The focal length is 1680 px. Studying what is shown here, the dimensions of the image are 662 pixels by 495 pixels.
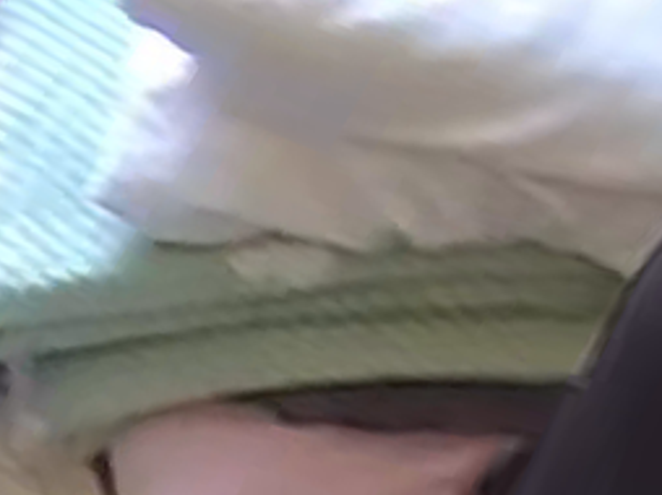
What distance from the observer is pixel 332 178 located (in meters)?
0.848

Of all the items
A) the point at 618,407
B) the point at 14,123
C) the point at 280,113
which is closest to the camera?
the point at 618,407

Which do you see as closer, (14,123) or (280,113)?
(280,113)

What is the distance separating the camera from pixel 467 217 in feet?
2.778

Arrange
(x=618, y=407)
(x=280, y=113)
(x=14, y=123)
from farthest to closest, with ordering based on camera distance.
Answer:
(x=14, y=123) > (x=280, y=113) > (x=618, y=407)

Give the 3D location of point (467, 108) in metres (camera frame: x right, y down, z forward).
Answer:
(0.071, -0.073, 0.875)

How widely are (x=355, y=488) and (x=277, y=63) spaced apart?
23.6 centimetres

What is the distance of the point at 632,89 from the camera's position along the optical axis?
822mm

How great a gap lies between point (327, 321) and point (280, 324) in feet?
0.085

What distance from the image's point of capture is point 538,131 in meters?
0.824

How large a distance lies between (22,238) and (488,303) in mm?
266

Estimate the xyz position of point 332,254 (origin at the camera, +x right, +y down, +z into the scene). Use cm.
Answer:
(0.1, 0.3, 87.7)

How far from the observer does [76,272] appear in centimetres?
91.2

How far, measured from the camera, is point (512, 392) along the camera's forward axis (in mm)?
906

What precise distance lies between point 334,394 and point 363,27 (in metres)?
0.212

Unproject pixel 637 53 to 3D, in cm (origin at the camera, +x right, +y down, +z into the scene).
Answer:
(15.6, -9.9, 85.3)

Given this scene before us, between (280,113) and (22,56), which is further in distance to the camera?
(22,56)

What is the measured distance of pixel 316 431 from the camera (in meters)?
0.937

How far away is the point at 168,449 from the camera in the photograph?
93.7 centimetres

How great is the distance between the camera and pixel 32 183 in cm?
95.8

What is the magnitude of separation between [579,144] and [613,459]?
0.511 m

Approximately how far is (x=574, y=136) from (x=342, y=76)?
4.80 inches
